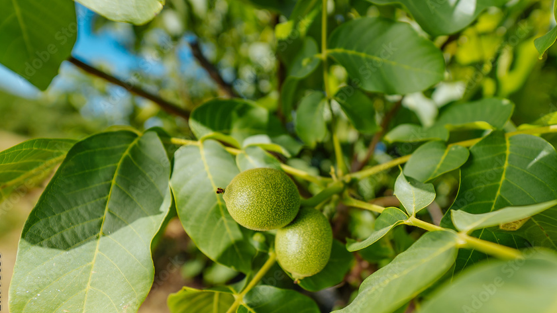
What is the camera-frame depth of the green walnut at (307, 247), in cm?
24.4
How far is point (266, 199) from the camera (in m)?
0.235
